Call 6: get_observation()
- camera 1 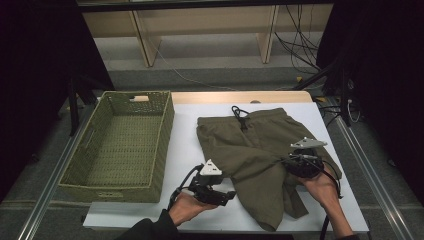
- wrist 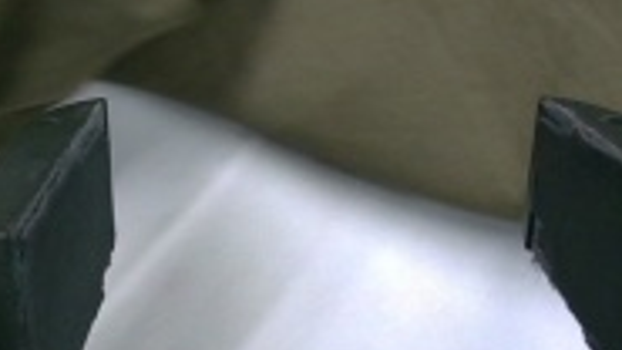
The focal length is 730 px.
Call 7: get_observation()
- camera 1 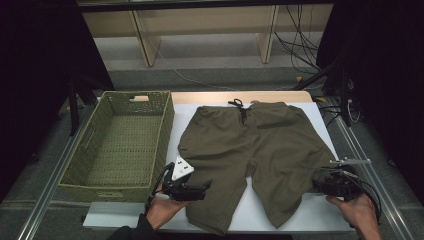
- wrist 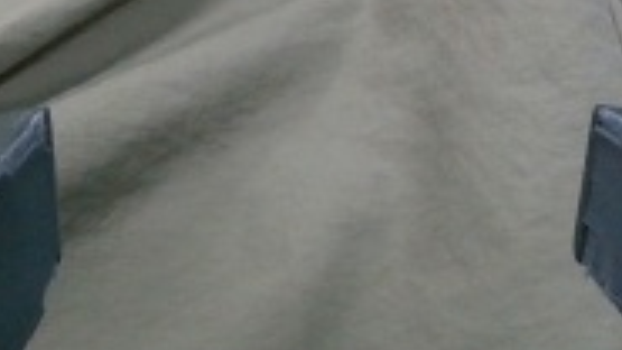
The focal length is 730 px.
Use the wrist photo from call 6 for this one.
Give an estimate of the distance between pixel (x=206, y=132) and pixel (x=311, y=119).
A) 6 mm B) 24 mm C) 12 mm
B)
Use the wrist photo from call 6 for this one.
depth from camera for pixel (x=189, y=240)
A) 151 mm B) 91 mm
A)
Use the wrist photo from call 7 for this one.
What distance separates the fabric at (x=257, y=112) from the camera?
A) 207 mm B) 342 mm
A)
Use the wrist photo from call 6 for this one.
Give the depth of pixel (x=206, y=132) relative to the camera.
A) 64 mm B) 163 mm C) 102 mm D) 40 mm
B)
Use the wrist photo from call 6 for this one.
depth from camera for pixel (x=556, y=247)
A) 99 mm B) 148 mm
A)
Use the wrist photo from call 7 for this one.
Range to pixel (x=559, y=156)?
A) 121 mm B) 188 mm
B)
